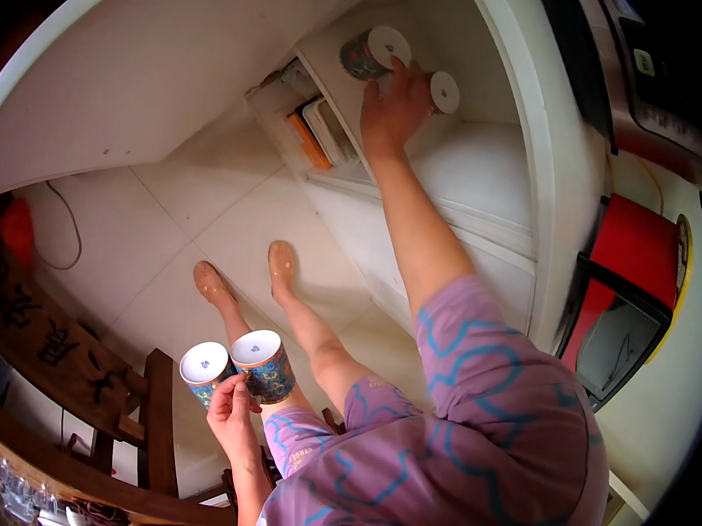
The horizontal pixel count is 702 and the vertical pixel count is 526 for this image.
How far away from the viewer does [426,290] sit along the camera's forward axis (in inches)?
11.80

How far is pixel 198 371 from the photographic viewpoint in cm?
34.0

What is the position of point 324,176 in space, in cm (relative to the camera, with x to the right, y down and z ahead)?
(-7.6, -26.0, 77.4)

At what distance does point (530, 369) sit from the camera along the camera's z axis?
0.510 feet

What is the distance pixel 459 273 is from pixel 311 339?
589mm

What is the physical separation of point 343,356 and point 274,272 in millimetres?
413

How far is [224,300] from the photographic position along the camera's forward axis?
0.839 meters

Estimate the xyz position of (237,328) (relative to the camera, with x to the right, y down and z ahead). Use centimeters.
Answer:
(-37.4, 22.0, 81.9)

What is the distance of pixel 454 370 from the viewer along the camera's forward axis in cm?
21.5

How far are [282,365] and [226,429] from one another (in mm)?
136

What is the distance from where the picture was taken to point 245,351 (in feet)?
1.261

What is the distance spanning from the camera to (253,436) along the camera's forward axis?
0.286 m

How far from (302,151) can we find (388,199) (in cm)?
52.7

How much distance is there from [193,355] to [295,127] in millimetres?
635

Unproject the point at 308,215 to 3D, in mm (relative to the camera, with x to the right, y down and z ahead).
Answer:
(-160, -183, 1009)

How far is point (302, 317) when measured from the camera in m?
0.838

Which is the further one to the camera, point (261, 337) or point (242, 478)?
point (261, 337)

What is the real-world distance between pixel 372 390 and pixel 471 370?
0.418 metres

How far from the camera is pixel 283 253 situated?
0.946 meters
